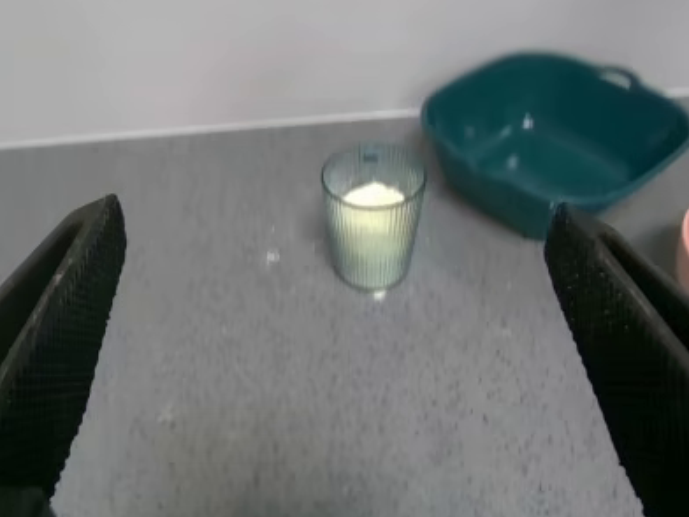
Find the real distance, not the image one, between the spot at pixel (438,451) and the spot at pixel (510,192). In cm, please. Format: JSON
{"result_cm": 22.5}
In this picture, how far from the camera is the spot at pixel (139,255) in cm? Format: JSON
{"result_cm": 55.3}
Where along the depth axis is the counter located at (225,385), counting from the camera in cm? Format: JSON
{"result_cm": 45.3}
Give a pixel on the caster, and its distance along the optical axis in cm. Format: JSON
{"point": null, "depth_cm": null}
